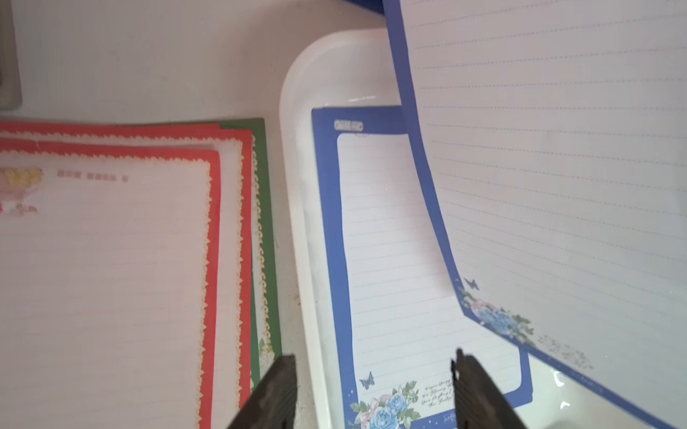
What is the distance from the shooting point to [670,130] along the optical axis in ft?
0.37

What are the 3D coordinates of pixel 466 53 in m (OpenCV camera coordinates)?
(0.056, -0.069, 0.152)

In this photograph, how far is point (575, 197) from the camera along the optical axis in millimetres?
149

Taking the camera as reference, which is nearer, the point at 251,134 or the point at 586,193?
the point at 586,193

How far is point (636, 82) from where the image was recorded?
113 mm

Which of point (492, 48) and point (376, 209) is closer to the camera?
point (492, 48)

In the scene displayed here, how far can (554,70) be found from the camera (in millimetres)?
130

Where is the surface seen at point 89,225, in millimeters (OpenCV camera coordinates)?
(-160, 5, 243)

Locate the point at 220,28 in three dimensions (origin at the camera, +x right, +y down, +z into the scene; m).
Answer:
(-0.091, -0.132, 0.264)

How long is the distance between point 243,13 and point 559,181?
24.8 cm

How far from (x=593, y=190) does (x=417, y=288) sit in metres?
0.17

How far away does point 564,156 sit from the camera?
144 mm

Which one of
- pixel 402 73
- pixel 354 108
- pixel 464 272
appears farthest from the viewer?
pixel 354 108

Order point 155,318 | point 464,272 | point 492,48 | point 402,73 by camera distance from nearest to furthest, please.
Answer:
point 492,48 < point 402,73 < point 464,272 < point 155,318

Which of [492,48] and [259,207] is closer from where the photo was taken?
[492,48]

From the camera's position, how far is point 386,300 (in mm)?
289

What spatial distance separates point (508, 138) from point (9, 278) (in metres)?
0.29

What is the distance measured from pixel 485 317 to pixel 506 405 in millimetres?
176

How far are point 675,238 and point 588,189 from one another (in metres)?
0.03

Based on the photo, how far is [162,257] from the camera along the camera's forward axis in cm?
25.3

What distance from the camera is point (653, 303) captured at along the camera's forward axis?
5.86 inches

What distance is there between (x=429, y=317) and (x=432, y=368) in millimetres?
38

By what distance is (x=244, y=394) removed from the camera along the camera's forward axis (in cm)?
26.3
